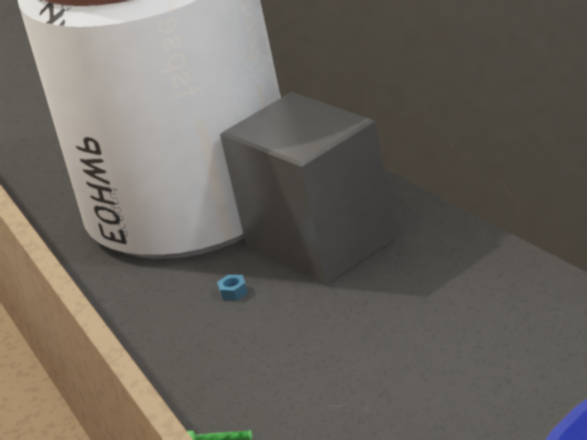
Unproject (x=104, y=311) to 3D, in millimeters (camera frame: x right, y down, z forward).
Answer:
(-71, 34, 607)

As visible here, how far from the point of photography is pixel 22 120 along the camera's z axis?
0.760 m

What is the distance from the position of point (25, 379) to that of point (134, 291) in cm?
6.2

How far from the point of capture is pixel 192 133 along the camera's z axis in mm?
597

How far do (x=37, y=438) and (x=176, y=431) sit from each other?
14.2cm

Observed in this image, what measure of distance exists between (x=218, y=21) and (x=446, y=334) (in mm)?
140

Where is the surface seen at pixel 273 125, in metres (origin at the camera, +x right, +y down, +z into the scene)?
(-0.007, -0.035, 0.595)

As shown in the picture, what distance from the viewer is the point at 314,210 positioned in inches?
22.73

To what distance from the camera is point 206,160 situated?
604 mm

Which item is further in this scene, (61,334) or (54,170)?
(54,170)

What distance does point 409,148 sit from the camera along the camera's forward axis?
980mm

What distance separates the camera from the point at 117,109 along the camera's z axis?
59.0 cm

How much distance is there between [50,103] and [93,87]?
0.033 metres

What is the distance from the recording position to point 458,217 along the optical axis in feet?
2.025

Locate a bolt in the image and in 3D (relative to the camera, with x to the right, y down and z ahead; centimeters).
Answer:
(222, 436), at (-2.3, 7.0, 52.5)

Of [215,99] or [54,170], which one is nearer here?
[215,99]

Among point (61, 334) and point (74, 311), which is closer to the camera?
point (74, 311)

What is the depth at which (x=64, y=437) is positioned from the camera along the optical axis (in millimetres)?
540
